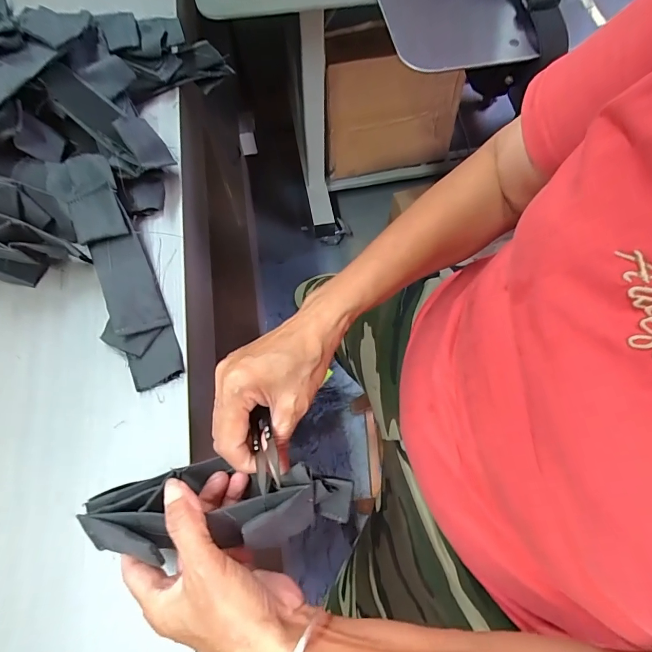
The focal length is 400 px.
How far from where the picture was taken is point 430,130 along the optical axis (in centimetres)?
111.1

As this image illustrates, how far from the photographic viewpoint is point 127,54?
448 mm

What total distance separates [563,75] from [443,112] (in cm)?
94.4

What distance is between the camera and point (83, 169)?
376 mm

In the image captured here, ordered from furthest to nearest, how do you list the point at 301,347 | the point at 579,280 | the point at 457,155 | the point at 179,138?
the point at 457,155 > the point at 179,138 > the point at 301,347 > the point at 579,280

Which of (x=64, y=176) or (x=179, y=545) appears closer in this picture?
(x=179, y=545)

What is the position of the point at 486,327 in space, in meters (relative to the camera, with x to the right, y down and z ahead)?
(0.114, 0.001, 0.280)

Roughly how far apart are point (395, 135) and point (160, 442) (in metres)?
1.03

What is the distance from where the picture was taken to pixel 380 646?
23.0 centimetres

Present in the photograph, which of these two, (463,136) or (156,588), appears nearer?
(156,588)

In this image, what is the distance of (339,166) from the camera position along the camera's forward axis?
112.7cm

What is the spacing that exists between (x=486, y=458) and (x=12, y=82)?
19.77 inches

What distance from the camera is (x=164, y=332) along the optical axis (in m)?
0.36

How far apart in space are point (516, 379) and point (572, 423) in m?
0.04

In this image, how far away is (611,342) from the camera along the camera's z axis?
0.19 meters

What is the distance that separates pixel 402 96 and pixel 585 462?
1.01 m

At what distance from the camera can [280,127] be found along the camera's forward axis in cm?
116.6

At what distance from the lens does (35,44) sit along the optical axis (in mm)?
387

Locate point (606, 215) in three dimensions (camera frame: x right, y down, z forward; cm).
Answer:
(14.1, -5.6, 19.9)

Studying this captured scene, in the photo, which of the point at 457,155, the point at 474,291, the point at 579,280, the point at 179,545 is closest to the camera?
the point at 579,280

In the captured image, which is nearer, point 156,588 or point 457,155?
point 156,588

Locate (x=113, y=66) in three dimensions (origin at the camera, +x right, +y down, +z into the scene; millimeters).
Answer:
(-227, -278, 423)

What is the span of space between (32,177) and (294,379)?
1.095 ft
